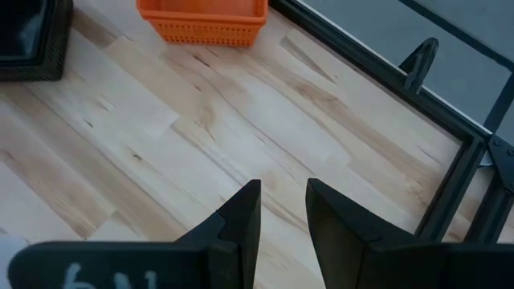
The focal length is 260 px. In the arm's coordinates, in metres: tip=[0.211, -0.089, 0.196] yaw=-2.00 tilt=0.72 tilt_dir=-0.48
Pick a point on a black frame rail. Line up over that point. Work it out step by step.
Black frame rail: pixel (450, 129)
Going straight down, the gripper lands at: (261, 225)
Error right in the picture ≈ 0.270 m
Error up in the picture ≈ 0.131 m
Picture right, in the arm's axes = (cos(yaw), sin(yaw)) = (cos(-2.00), sin(-2.00)) = (-0.416, -0.909)
Picture up, in the arm's axes = (-sin(yaw), cos(yaw)) = (0.909, -0.416)
Move = error right × picture right + error up × picture up = 0.270 × (-0.416, -0.909) + 0.131 × (0.909, -0.416) = (0.007, -0.300) m
Goal = tip + move = (0.211, -0.089) + (0.007, -0.300) = (0.218, -0.389) m
Distance to move = √(0.007² + (-0.300)²) = 0.300 m
Already lined up (within 0.02 m)? 0.300 ≥ 0.02, so no
